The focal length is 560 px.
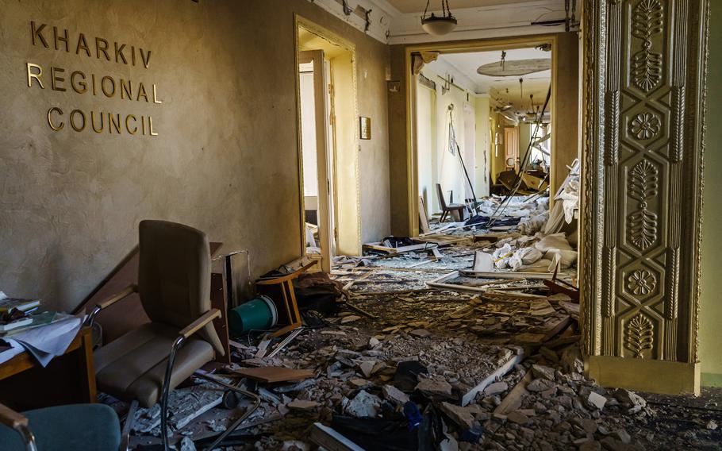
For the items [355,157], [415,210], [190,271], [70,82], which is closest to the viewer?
[190,271]

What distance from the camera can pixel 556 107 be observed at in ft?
27.6

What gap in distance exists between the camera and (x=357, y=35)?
25.5 feet

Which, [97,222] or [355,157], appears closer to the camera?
[97,222]

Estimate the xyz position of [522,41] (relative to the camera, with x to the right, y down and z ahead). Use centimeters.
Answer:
(244, -278, 848)

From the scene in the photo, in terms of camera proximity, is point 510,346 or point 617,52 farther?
point 510,346

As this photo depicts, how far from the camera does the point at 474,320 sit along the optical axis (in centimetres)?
458

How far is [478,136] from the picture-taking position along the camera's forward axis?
57.1 feet

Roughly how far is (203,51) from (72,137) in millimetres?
1544

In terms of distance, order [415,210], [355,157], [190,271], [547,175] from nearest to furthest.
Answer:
[190,271]
[355,157]
[415,210]
[547,175]

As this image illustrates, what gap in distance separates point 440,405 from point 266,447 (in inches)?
36.1

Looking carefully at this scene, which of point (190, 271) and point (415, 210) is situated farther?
point (415, 210)

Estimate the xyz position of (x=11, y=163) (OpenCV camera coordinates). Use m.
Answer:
(-1.88, -0.33, 3.02)

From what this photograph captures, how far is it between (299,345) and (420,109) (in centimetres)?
832

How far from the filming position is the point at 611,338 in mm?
3297

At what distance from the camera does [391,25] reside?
29.0 feet

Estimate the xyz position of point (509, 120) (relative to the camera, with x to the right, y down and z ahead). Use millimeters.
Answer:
(6702, -4736, 25250)

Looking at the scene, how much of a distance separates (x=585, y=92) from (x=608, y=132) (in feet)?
1.03

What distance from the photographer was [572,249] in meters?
7.32

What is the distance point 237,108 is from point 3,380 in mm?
2953

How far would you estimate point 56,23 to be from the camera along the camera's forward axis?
325 cm

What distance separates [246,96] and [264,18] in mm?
861

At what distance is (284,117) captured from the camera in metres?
5.82
